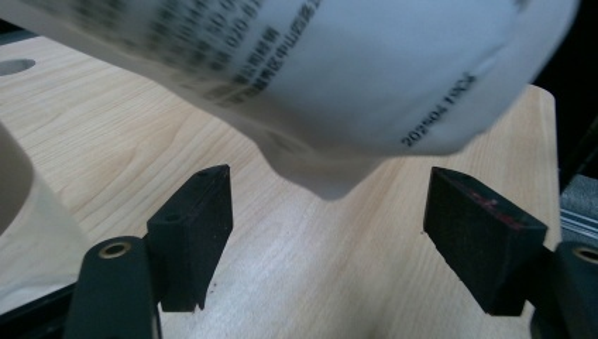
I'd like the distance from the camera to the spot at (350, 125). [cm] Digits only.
6.3
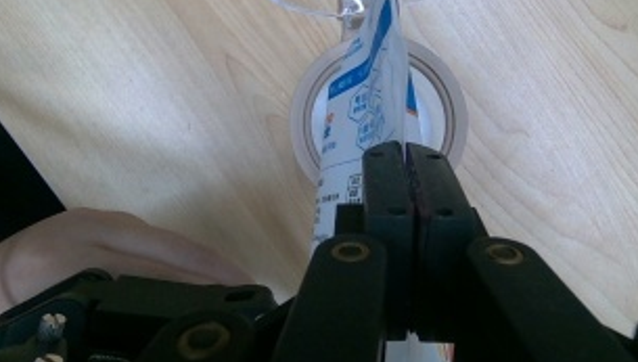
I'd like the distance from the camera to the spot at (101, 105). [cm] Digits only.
29.9
